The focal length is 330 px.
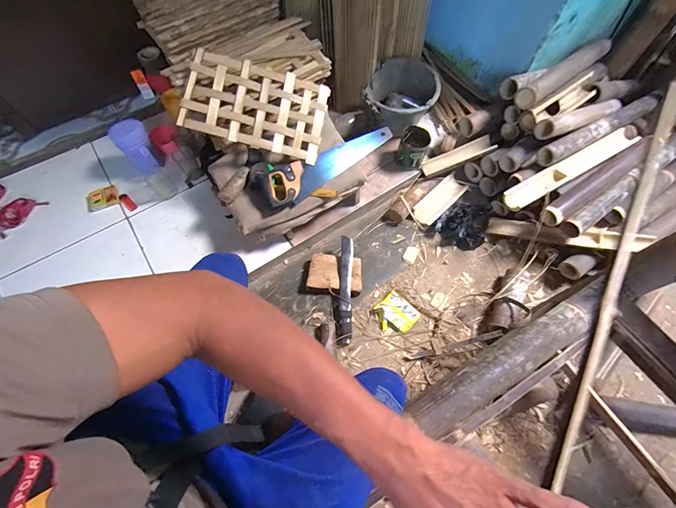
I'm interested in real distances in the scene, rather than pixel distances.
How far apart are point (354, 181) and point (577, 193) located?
0.646 metres

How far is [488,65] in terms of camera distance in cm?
117.0

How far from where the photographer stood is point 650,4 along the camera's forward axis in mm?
1028

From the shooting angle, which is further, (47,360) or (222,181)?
(222,181)

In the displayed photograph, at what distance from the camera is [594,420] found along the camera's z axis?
2.832 ft

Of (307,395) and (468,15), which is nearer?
(307,395)

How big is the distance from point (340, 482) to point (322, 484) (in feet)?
0.084

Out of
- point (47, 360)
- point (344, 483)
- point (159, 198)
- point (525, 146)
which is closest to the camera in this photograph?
point (47, 360)

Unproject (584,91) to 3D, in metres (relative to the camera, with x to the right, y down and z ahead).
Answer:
(0.801, -0.529, 1.057)

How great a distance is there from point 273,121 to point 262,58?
0.185 metres

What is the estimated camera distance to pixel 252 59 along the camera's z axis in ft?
3.102

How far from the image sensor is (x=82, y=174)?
1.156 m

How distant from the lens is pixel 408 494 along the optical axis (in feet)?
0.888

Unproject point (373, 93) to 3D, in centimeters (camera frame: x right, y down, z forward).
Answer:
(12.6, -56.5, 114.7)

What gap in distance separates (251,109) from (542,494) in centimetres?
98.1

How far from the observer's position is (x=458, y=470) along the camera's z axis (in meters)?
0.280

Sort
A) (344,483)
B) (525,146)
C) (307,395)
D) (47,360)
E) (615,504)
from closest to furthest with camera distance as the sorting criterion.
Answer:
(47,360) → (307,395) → (344,483) → (615,504) → (525,146)

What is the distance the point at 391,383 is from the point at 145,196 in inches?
40.11

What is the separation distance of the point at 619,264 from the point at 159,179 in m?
1.217

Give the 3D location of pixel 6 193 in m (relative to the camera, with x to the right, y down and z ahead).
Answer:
(-1.141, -0.207, 1.121)

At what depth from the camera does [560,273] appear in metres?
1.018

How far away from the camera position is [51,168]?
118.8 centimetres

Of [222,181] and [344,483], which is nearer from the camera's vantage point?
[344,483]
